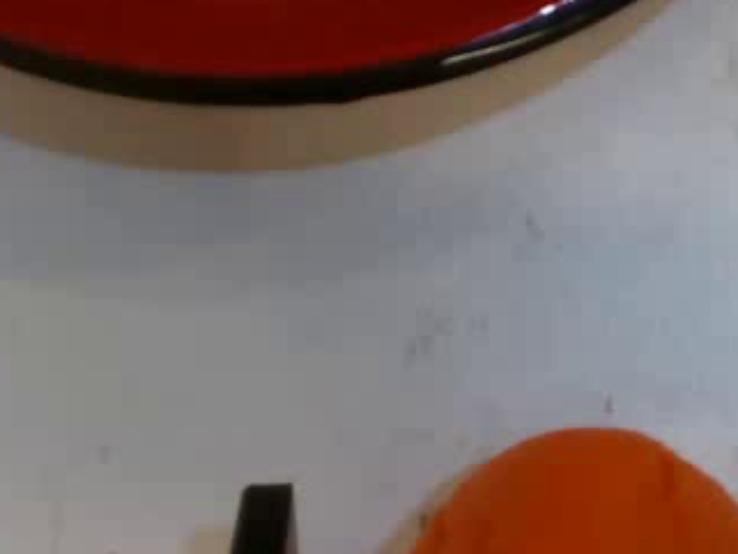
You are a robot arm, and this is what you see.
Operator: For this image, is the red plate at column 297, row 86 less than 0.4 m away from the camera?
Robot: yes
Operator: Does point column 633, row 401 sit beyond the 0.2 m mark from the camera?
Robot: yes
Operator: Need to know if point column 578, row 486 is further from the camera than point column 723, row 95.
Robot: no
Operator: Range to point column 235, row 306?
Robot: 0.257 m
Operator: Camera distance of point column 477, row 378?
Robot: 0.254 m
